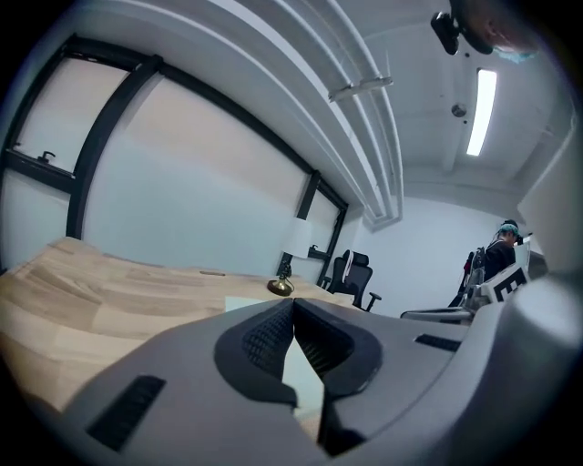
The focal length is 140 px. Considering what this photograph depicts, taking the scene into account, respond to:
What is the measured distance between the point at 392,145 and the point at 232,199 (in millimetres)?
1332

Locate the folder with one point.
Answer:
[301,369]

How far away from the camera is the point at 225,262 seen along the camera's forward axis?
101.6cm

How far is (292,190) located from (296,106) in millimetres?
735

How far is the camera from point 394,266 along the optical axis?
210.0 cm

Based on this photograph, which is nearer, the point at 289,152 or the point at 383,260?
the point at 289,152

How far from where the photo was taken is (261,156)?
1.021 meters

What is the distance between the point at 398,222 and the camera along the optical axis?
2.231 meters

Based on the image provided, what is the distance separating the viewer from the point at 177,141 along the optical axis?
0.601 m

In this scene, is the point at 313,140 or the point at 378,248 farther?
the point at 378,248

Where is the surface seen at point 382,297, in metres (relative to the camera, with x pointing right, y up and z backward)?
(1.633, -1.152, -2.093)

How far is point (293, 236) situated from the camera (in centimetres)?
61.3

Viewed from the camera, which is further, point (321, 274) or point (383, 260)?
point (383, 260)

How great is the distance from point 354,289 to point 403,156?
2.753 m

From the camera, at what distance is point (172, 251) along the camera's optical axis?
0.732m

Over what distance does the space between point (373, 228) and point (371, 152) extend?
1850 millimetres

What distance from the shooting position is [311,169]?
4.449 ft

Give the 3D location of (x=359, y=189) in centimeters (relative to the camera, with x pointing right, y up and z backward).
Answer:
(87.6, 56.7, -163.0)
